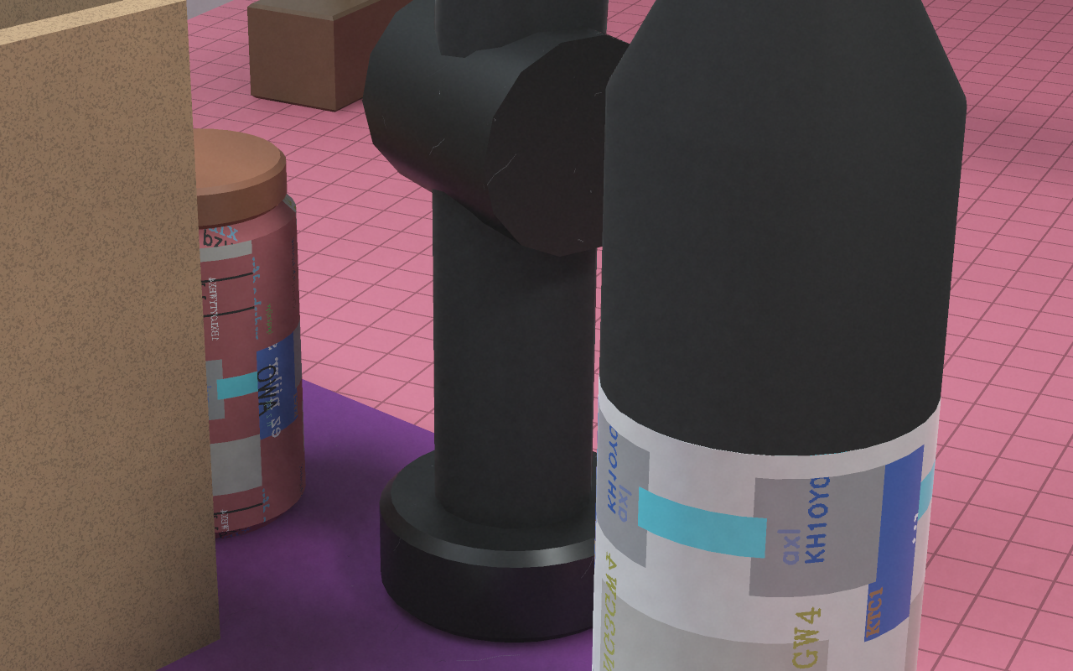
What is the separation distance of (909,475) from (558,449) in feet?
0.683

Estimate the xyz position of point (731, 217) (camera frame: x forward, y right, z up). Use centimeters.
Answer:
(52.3, 4.5, 2.7)

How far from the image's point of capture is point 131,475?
70.8cm

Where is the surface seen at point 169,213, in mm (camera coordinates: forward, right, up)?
(689, -112, 37)

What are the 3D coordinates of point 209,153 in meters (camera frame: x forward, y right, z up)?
(0.799, -0.116, 0.064)

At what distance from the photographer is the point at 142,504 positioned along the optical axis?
0.715 meters

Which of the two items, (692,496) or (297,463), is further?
(297,463)

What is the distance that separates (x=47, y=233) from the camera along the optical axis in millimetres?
656

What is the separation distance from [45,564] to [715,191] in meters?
0.276

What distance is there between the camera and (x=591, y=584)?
2.475 feet

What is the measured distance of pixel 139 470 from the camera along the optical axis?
2.329 ft

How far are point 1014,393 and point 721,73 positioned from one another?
0.462 meters

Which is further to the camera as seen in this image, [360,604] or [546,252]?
[360,604]

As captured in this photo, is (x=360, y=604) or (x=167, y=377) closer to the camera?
(x=167, y=377)

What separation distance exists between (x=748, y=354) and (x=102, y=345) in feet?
0.772

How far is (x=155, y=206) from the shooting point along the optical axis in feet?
2.245

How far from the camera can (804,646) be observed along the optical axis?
0.566 metres

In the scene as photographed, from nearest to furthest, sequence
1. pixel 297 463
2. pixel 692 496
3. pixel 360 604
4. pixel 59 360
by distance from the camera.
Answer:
1. pixel 692 496
2. pixel 59 360
3. pixel 360 604
4. pixel 297 463

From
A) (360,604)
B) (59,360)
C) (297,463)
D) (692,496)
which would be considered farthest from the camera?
(297,463)

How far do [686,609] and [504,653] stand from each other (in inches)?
7.64

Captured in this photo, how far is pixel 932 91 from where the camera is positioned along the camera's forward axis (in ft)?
1.733

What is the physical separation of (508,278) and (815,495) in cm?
19.8

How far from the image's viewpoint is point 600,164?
705mm
